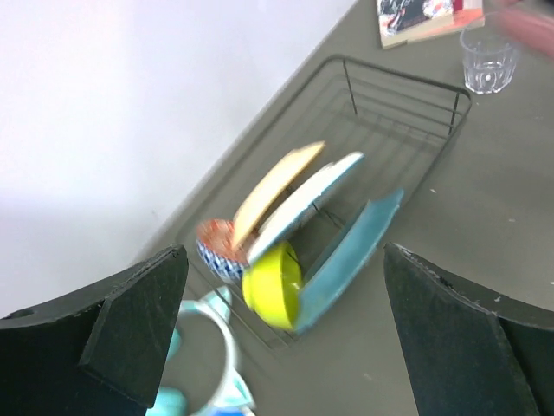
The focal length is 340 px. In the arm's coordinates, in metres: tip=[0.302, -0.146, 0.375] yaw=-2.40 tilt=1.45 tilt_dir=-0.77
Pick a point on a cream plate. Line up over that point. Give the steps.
Cream plate: at (277, 186)
Spot straight below the gripper: (413, 361)
Offset right in the image: about -0.089 m
Offset up in the image: about 0.167 m
Image right, in the arm's axes = (cos(yaw), sin(yaw)) = (cos(-2.40), sin(-2.40)) = (-0.737, -0.675)
Image up, in the arm's axes = (-sin(yaw), cos(yaw)) = (0.675, -0.737)
Move = offset right * image right + offset up * image up = -0.089 * (-0.737, -0.675) + 0.167 * (0.675, -0.737) = (0.178, -0.063) m
New position = tip + move = (0.302, -0.146) + (0.178, -0.063) = (0.480, -0.209) m
Distance to move = sqrt(0.178^2 + (-0.063)^2) = 0.189 m
Lined up to begin with (within 0.02 m)? 0.189 >= 0.02, so no
